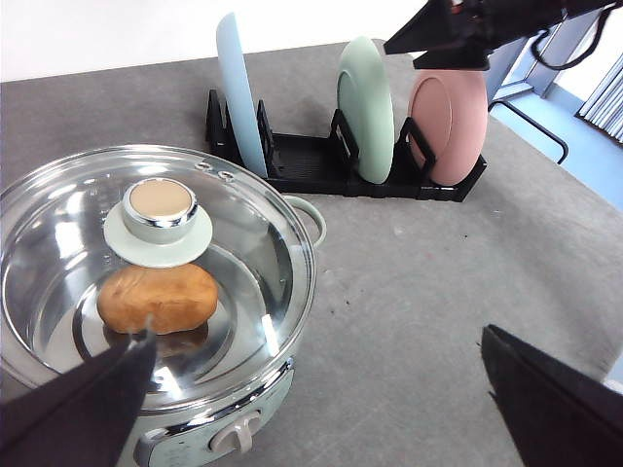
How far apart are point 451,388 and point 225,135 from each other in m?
0.402

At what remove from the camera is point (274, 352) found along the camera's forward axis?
316 mm

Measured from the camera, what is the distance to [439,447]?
0.434 meters

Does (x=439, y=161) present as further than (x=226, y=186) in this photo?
Yes

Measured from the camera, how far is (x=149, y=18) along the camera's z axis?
27.71 inches

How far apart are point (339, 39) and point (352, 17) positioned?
5.4 centimetres

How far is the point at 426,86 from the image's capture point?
645 millimetres

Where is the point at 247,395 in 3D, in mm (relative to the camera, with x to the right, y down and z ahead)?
(-52, 110, 299)

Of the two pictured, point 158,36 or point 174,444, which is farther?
point 158,36

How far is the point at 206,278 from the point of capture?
380 millimetres

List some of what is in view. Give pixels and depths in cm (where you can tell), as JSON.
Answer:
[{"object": "glass lid", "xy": [223, 252]}, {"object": "dish rack", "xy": [321, 161], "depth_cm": 68.7}, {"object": "potato", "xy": [158, 298], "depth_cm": 35.6}]

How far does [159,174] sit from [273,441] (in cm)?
26.1

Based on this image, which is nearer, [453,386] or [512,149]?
[453,386]

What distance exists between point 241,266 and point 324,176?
0.251 meters

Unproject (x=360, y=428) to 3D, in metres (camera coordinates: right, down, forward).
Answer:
(0.035, 0.188, 0.426)

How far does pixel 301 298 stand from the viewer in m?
0.359

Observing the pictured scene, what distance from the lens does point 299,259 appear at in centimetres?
38.3

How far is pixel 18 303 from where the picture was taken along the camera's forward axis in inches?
12.62
